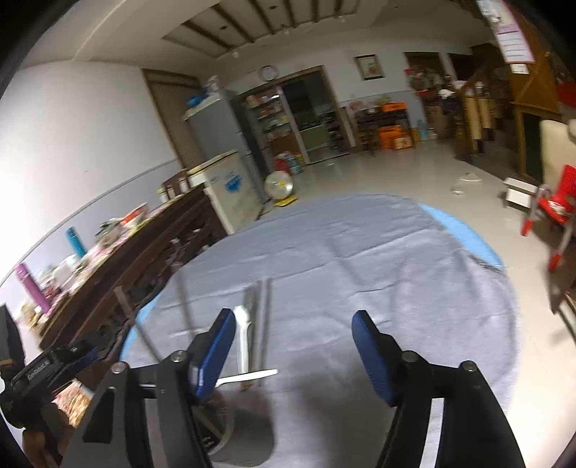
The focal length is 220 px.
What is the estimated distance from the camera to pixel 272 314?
39.2cm

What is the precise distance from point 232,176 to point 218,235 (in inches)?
53.86

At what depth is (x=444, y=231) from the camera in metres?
0.391

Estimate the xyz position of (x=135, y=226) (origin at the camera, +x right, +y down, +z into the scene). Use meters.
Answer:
(-0.657, -0.114, 0.760)

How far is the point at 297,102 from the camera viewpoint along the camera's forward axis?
394.7 centimetres

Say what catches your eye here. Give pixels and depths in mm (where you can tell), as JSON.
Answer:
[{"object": "holder", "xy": [219, 432]}, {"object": "spoons", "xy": [242, 334], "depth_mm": 374}]

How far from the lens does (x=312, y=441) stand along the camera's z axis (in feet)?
0.613

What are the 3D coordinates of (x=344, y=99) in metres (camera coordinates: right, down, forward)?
(1.049, -3.097, 3.548)

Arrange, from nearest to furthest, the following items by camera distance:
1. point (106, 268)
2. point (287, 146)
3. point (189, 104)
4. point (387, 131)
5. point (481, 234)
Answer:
point (106, 268)
point (481, 234)
point (189, 104)
point (387, 131)
point (287, 146)

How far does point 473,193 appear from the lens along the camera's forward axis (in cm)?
150.7

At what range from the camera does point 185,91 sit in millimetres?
2467

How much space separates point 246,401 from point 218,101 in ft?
10.372

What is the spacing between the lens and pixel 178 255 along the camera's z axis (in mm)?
784

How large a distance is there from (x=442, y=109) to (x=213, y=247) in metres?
3.187

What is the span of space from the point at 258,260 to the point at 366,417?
447 mm

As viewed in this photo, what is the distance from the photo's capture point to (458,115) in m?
1.867

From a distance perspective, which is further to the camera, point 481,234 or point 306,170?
point 306,170

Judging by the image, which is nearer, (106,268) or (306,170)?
(106,268)
